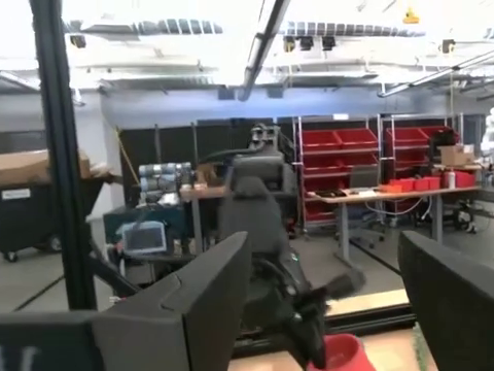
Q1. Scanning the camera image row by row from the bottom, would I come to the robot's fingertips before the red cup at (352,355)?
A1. no

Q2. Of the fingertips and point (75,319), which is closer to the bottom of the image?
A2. point (75,319)

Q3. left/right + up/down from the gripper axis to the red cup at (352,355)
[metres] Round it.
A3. right: 0.06 metres; down: 0.25 metres

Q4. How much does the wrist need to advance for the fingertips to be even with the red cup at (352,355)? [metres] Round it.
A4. 0.19 metres

